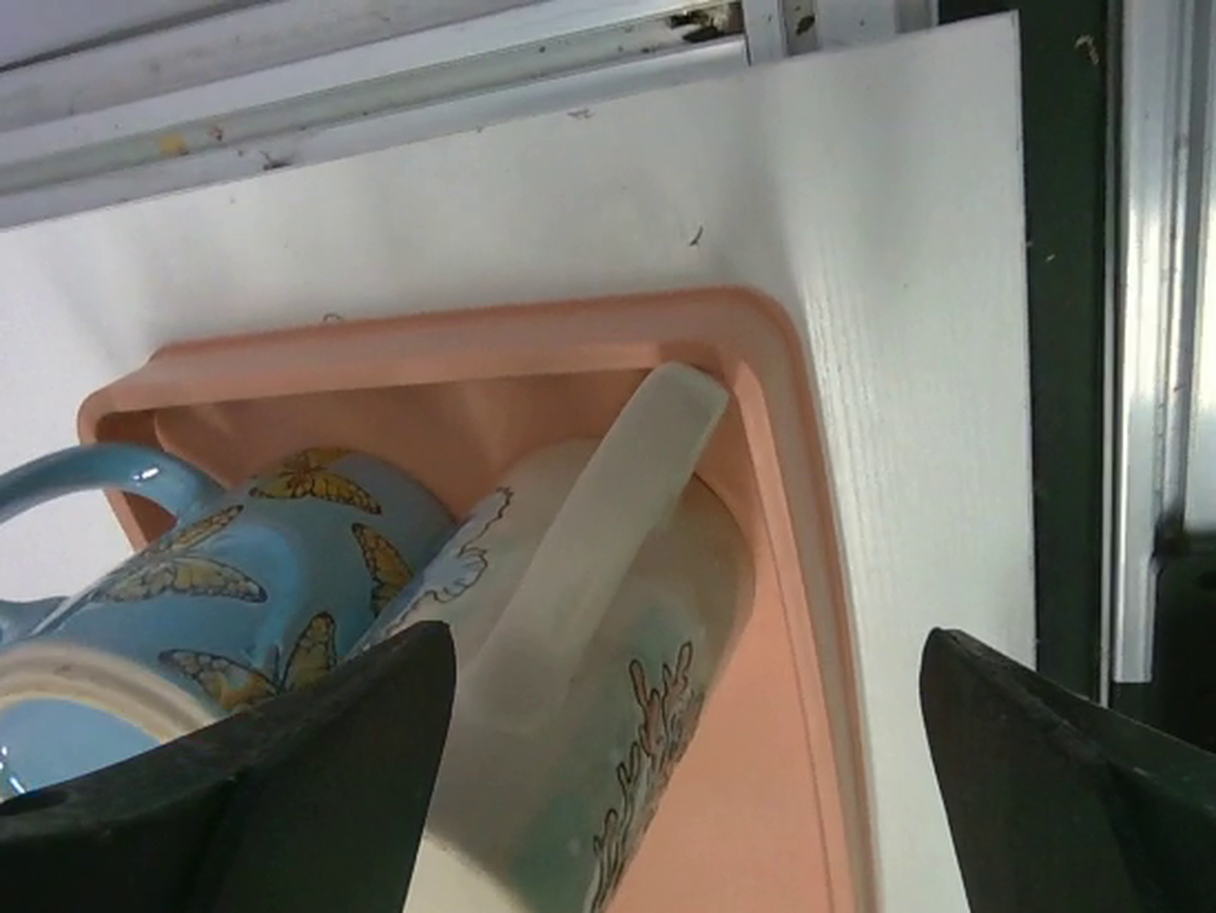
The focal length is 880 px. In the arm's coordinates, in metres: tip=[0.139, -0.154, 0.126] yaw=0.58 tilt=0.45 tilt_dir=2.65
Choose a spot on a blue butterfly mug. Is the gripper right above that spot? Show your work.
Blue butterfly mug: at (244, 603)
Spot straight below the gripper: (770, 445)
Error right in the image ≈ -0.117 m
Error up in the image ≈ -0.026 m
Image right, in the arm's axes = (cos(yaw), sin(yaw)) = (cos(0.58), sin(0.58)) = (0.836, 0.548)
Image up, in the arm's axes = (-sin(yaw), cos(yaw)) = (-0.548, 0.836)
Move = error right × image right + error up × image up = -0.117 × (0.836, 0.548) + (-0.026) × (-0.548, 0.836) = (-0.084, -0.086) m
Target = tip + move = (0.139, -0.154) + (-0.084, -0.086) = (0.055, -0.240) m
Distance to move = √((-0.084)² + (-0.086)²) = 0.120 m
Lined up (within 0.02 m)? 0.120 ≥ 0.02, so no
